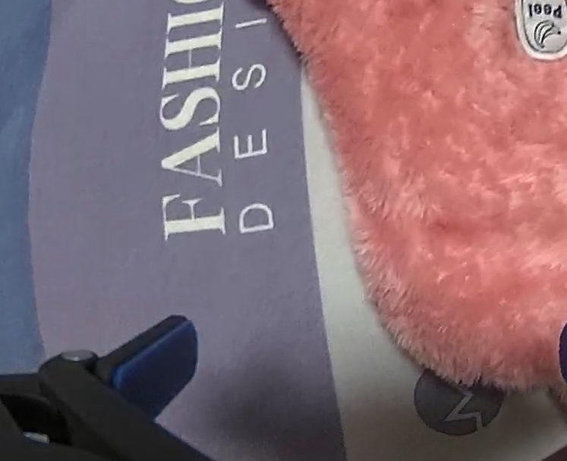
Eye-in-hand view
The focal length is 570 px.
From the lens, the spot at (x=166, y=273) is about 0.265 meters away.
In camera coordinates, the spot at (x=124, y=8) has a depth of 0.282 meters.
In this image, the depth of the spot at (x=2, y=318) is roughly 0.289 meters.
